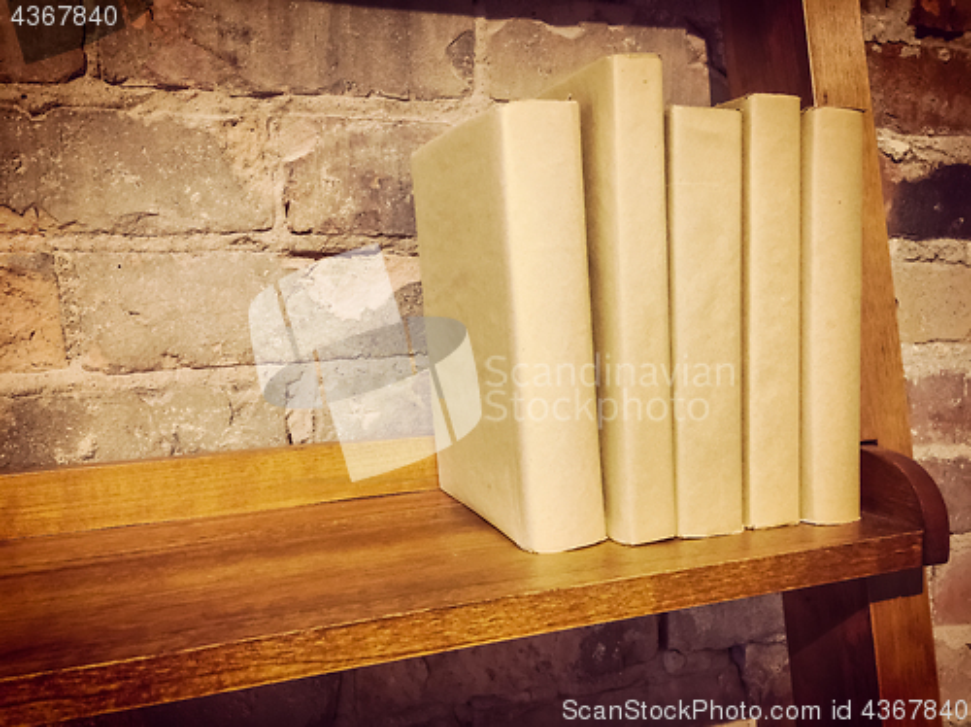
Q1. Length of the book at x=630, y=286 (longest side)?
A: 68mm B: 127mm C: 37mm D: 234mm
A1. D

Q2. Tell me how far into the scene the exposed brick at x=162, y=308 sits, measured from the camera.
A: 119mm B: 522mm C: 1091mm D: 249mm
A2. B

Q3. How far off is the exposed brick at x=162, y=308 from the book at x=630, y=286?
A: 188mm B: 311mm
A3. B

